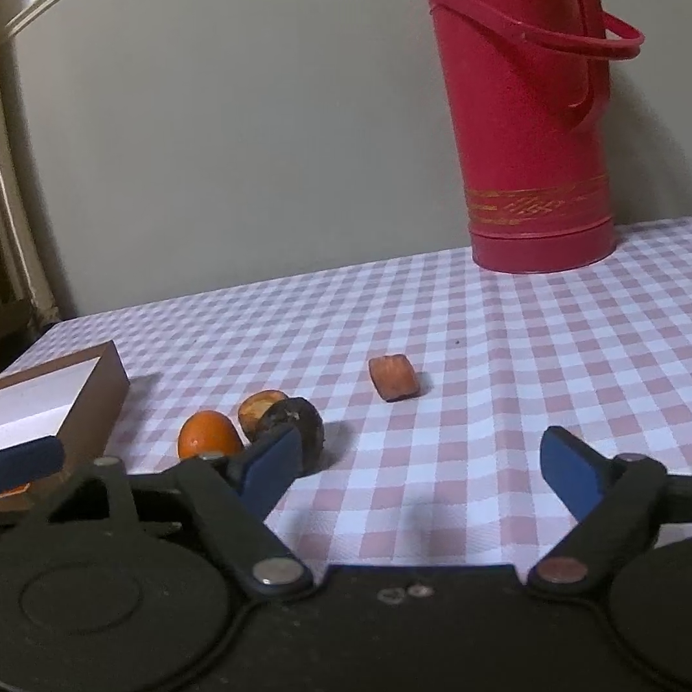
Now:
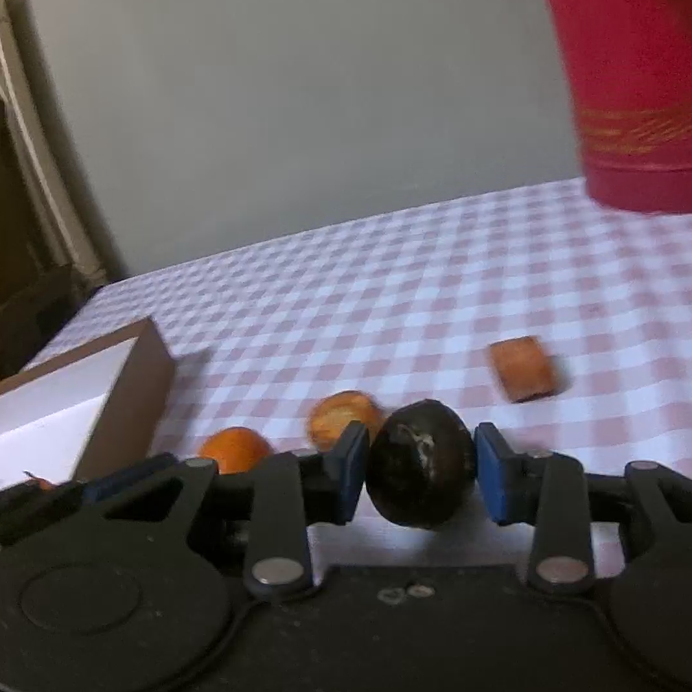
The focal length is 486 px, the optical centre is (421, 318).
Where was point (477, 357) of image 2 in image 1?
[366, 374]
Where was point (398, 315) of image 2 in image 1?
[310, 348]
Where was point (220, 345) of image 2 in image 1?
[167, 370]
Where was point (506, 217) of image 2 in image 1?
[405, 277]
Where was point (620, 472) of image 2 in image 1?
[455, 444]
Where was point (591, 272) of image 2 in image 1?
[461, 317]
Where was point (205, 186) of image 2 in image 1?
[155, 240]
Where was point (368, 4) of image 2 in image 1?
[305, 92]
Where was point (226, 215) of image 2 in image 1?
[171, 267]
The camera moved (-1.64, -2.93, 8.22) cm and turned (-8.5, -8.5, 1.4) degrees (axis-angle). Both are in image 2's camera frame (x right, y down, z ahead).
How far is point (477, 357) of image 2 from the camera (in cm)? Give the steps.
Same point in image 1: (366, 374)
Lens distortion: small
Corrected for the turn = (366, 374) rotated by (8.5, 8.5, -1.4) degrees = (439, 302)
Shift in y = 302 - 357 = -55 px
Pixels from centre = 302 - 318 = -16 px
Depth = (focal length × move down - pixels from centre × move ahead) / shift = (486 × (-2.93) - (-16) × 8.22) / (-55) = (-1423.98 - (-131.52)) / (-55) = -1292.46 / (-55) = 23.5 cm
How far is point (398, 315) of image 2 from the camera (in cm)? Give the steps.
Same point in image 1: (310, 348)
Lens distortion: small
Corrected for the turn = (310, 348) rotated by (8.5, 8.5, -1.4) degrees = (384, 278)
Shift in y = 278 - 315 = -37 px
Pixels from centre = 278 - 318 = -40 px
Depth = (focal length × move down - pixels from centre × move ahead) / shift = (486 × (-2.93) - (-40) × 8.22) / (-37) = (-1423.98 - (-328.8)) / (-37) = -1095.18 / (-37) = 29.6 cm
